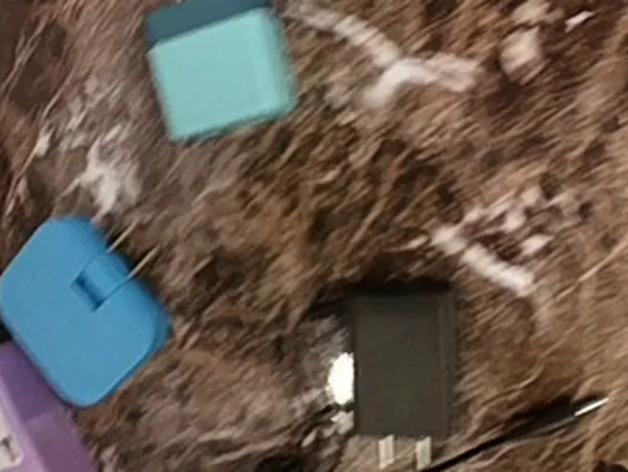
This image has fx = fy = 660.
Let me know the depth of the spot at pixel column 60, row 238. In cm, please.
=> 24.1 cm
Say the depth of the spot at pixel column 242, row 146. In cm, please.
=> 23.4 cm
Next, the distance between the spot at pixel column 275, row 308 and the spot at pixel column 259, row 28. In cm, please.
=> 9.9 cm
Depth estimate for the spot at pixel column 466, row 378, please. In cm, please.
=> 22.6 cm
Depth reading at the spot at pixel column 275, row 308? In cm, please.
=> 23.9 cm
